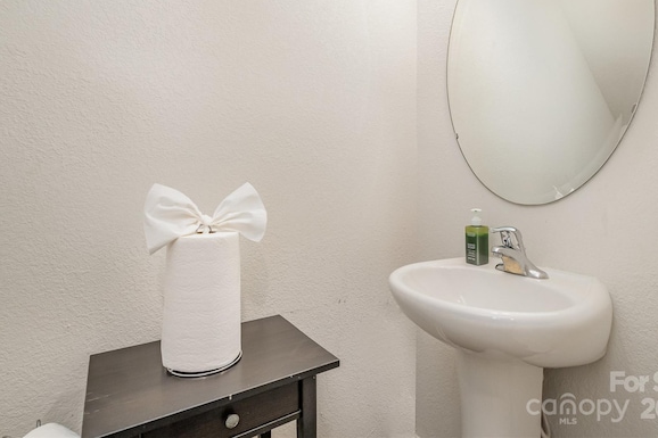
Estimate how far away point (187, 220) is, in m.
0.68
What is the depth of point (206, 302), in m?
0.65
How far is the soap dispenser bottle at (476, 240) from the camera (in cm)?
101.6
